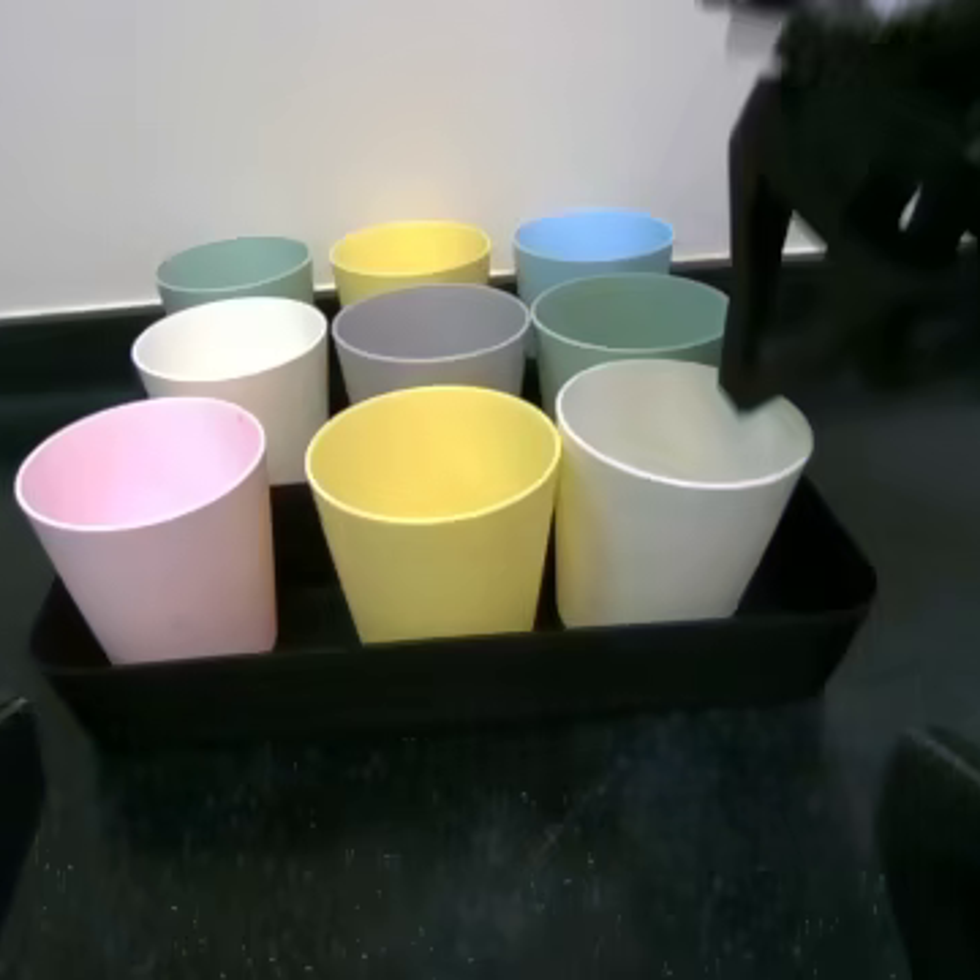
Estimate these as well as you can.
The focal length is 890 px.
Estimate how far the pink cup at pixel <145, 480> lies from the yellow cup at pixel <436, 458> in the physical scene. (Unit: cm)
9cm
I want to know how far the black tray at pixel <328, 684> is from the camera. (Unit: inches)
10in
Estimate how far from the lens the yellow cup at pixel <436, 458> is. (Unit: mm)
285mm
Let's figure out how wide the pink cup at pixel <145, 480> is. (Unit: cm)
6cm
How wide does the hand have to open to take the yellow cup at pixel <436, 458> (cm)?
6cm
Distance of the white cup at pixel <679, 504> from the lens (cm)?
23cm
